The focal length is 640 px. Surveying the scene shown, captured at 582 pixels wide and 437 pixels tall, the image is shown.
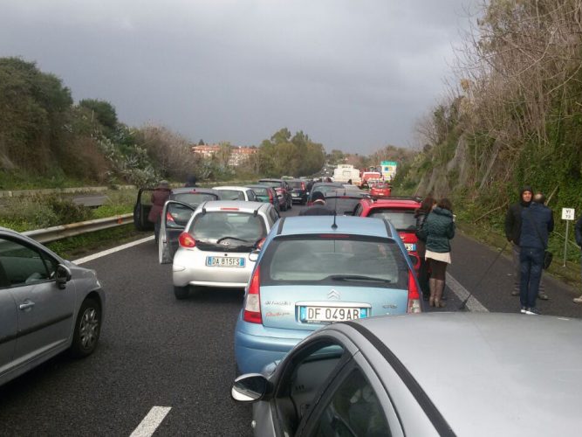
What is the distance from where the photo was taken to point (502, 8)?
65.1ft

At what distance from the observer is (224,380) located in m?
5.73

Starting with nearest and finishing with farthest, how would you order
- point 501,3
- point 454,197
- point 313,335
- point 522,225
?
1. point 313,335
2. point 522,225
3. point 501,3
4. point 454,197

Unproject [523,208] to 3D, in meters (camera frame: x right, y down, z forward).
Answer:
(3.44, -0.15, 9.48)

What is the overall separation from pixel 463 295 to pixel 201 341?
5.07 metres

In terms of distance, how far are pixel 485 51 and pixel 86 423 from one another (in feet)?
69.4

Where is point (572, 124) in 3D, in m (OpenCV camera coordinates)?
(7.29, -2.43, 16.60)

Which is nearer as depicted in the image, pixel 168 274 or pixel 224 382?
pixel 224 382

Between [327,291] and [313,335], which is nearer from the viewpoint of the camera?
[313,335]

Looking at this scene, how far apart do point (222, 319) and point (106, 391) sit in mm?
2864

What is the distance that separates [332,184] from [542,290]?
19446 mm

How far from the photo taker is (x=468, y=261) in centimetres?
1518

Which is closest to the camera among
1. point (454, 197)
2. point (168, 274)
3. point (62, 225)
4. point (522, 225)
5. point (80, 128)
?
point (522, 225)

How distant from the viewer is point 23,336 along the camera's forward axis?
5107 millimetres

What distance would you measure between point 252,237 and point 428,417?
7957 mm

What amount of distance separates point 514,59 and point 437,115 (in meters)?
20.3

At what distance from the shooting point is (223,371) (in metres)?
5.98

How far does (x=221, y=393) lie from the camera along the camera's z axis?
5386mm

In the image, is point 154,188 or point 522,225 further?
point 154,188

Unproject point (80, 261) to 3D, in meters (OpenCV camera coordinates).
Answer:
(-4.14, 0.85, 12.71)

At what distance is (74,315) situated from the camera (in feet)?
19.9

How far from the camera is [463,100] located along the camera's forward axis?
30.8 meters

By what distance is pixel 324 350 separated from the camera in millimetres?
3313
